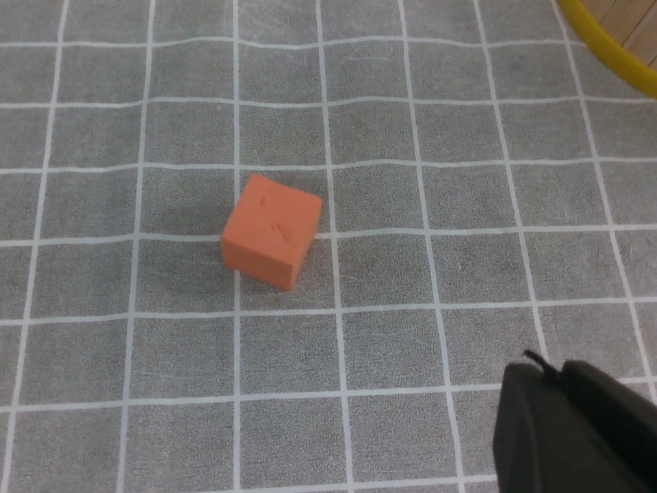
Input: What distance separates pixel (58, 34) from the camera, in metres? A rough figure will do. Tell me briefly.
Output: The camera depth at pixel (58, 34) is 0.34 m.
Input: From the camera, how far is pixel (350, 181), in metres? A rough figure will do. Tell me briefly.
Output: Pixel (350, 181) has a depth from the camera of 0.32 m.
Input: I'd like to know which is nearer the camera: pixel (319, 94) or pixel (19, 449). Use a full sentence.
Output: Checking pixel (319, 94) against pixel (19, 449), the one with less depth is pixel (19, 449).
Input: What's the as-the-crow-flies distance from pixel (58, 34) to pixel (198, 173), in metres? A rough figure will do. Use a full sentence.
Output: The actual distance between pixel (58, 34) and pixel (198, 173) is close to 0.12 m.
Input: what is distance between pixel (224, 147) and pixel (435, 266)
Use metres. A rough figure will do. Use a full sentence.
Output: Taking depth into account, pixel (224, 147) and pixel (435, 266) are 0.12 m apart.
